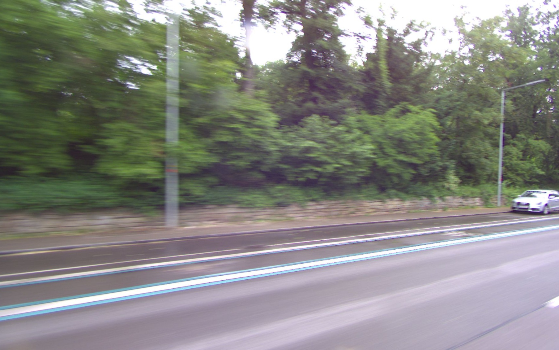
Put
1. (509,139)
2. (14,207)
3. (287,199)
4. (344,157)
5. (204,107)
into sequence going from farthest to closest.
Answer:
(509,139)
(344,157)
(287,199)
(204,107)
(14,207)

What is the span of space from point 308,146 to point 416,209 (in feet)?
28.9

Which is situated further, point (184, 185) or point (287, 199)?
point (287, 199)

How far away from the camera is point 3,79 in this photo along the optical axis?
8411 mm

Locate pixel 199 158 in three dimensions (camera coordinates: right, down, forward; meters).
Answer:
(-2.87, -0.56, 10.98)

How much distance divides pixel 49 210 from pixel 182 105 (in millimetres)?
5249

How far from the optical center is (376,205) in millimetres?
16217

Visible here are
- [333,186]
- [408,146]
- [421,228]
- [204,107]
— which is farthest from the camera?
[408,146]

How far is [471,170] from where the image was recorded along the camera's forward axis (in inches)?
906

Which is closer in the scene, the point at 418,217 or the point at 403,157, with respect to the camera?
the point at 418,217

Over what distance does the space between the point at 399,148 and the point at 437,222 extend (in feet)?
15.5

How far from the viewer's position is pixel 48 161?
32.1ft

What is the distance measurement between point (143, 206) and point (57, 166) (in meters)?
3.03

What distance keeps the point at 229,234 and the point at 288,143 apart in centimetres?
478

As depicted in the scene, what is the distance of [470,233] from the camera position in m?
9.55

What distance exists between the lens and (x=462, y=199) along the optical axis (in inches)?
806

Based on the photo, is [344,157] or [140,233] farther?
[344,157]

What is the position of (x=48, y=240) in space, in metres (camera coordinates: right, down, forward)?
(-6.12, 1.65, 8.07)

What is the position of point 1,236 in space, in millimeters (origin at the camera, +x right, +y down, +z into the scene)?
(-7563, 1611, 8306)

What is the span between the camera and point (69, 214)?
30.8 ft

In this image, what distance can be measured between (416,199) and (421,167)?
1938 millimetres

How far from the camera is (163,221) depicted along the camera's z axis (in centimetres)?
1070

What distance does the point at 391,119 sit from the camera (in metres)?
17.0
